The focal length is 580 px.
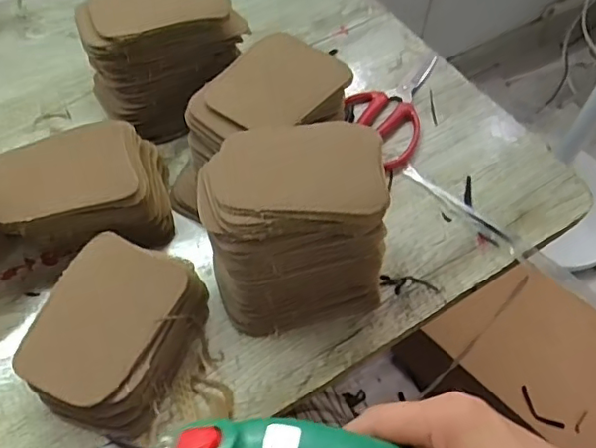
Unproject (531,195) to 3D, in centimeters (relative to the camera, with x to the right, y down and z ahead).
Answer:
(22.2, -2.7, 54.8)

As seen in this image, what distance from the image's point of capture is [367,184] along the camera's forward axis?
38.7 centimetres

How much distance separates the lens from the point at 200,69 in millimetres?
546

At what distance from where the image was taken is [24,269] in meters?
0.49

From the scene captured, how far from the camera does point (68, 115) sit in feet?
1.96

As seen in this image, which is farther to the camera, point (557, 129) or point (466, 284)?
point (557, 129)

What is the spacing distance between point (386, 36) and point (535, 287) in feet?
1.79

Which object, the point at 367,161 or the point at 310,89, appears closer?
the point at 367,161

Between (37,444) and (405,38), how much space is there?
0.57m

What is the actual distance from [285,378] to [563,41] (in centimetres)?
139.2

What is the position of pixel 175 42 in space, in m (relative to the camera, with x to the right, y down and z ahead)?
(-0.110, -0.164, 0.520)

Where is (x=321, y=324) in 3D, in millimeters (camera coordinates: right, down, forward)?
(19, 80, 460)

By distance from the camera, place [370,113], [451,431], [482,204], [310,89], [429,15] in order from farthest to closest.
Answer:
[429,15], [370,113], [482,204], [310,89], [451,431]

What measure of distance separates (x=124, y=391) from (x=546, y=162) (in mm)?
441

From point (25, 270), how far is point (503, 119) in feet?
1.60

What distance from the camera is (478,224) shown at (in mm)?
522

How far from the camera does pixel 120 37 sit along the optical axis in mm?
502

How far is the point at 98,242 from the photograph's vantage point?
1.470 ft

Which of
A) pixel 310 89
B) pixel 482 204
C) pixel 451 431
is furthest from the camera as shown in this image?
pixel 482 204

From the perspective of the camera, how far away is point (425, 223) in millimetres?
526

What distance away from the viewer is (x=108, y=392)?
1.255 feet

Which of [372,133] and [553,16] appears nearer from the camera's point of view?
[372,133]

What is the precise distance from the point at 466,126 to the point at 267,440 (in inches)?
17.20
